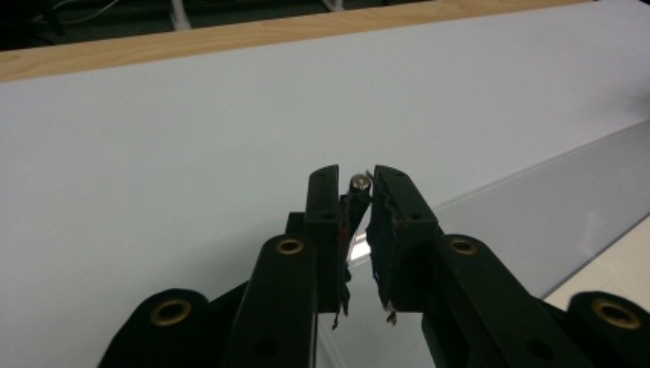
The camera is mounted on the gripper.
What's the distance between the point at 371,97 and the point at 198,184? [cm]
About 13.3 cm apart.
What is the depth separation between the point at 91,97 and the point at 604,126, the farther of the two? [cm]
Close to 4.0 cm.
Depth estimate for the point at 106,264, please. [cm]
14.1 cm, roughly.
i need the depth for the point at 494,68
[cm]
Roughly 28.4 cm from the viewpoint.
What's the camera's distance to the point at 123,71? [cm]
The camera is 22.6 cm from the point at 123,71.
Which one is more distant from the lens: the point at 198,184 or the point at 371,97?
The point at 371,97 is further.
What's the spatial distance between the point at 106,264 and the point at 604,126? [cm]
Somewhere around 33.0 cm.
